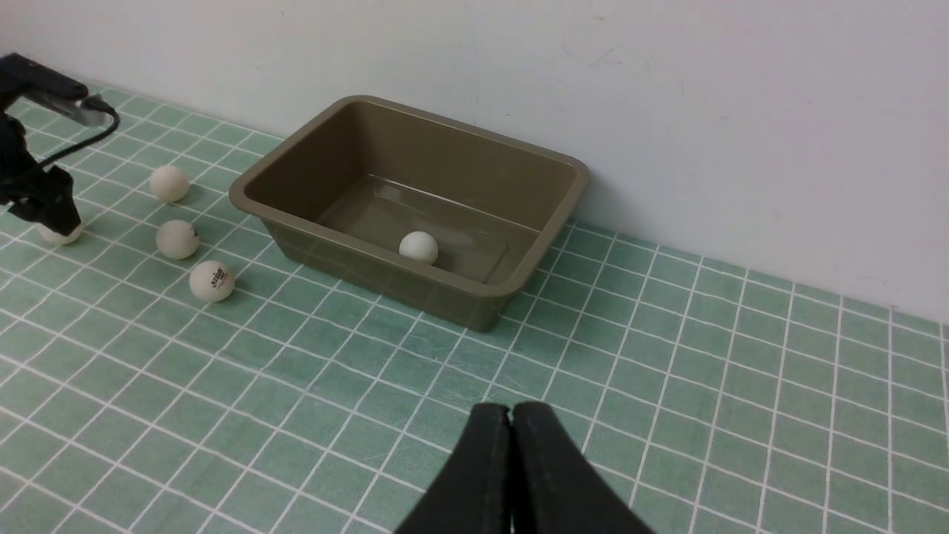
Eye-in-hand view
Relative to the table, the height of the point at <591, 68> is 18.5 cm.
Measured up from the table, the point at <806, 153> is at 14.9 cm.
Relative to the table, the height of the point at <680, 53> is 21.7 cm.
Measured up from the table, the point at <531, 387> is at 0.0 cm.
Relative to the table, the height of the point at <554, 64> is 18.0 cm.
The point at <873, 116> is 19.8 cm above the table.
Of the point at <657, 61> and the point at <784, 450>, the point at <784, 450> is lower.
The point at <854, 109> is 20.1 cm above the table.
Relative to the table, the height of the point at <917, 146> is 18.1 cm.
